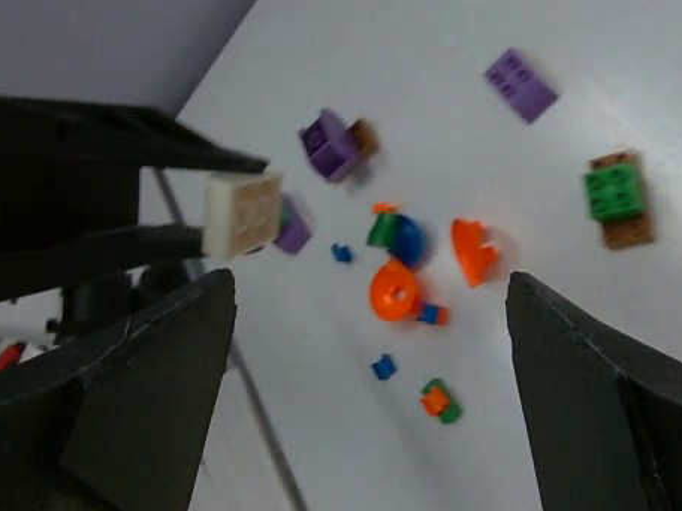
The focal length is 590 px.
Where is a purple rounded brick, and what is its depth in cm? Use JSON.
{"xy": [329, 145], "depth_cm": 52.2}
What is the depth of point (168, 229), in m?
0.27
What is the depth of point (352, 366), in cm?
51.9
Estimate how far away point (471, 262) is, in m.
0.46
